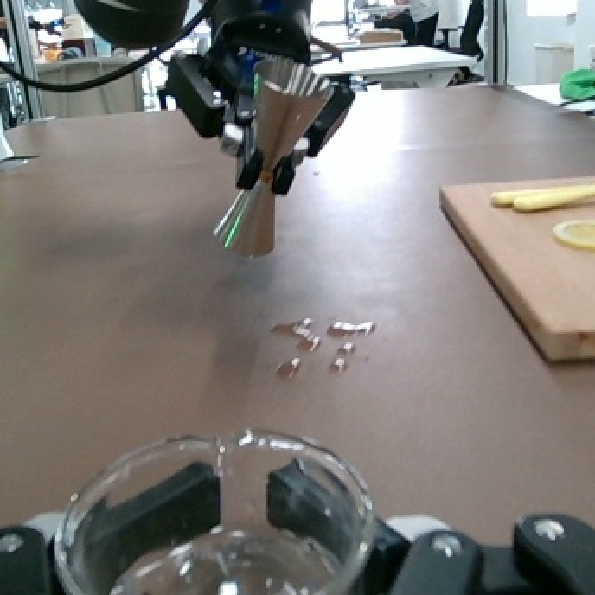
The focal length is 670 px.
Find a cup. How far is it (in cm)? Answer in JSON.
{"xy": [229, 543], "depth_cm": 13.8}
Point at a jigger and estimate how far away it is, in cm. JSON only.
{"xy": [289, 94], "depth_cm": 34.2}
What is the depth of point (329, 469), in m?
0.132
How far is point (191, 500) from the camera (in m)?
0.131
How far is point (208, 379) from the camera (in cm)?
36.2
